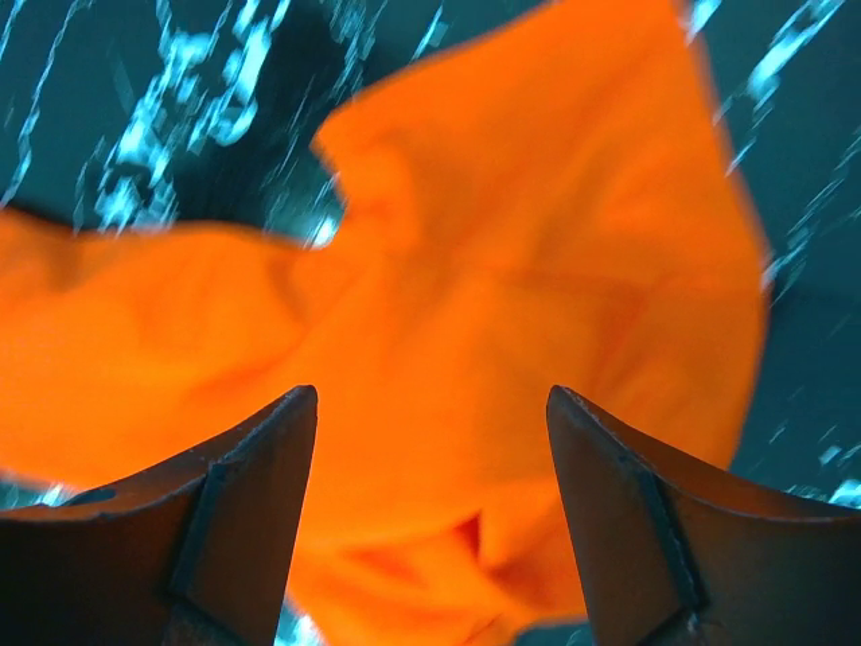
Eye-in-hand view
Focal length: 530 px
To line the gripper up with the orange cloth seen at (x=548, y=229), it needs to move 47 mm to the right.
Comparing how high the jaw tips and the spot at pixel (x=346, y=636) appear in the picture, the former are higher.
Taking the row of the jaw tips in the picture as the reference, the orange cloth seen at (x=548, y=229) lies above it.
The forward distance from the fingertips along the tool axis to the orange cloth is 83 mm.
